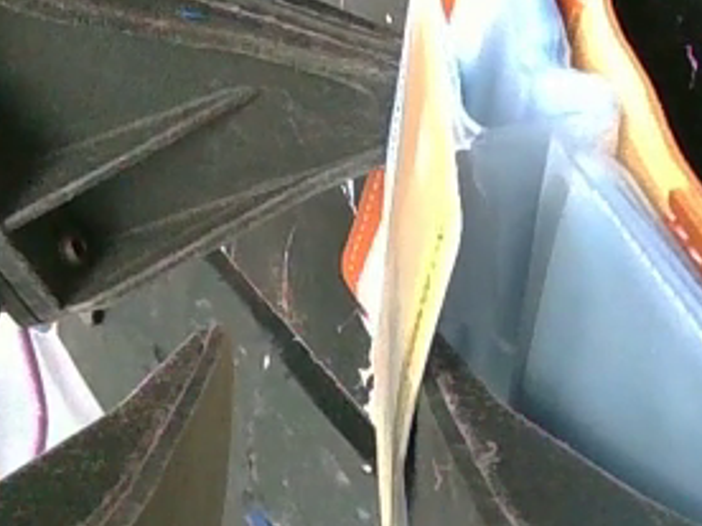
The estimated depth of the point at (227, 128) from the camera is seven inches.
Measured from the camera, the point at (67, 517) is three inches away.
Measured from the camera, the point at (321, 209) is ten inches away.
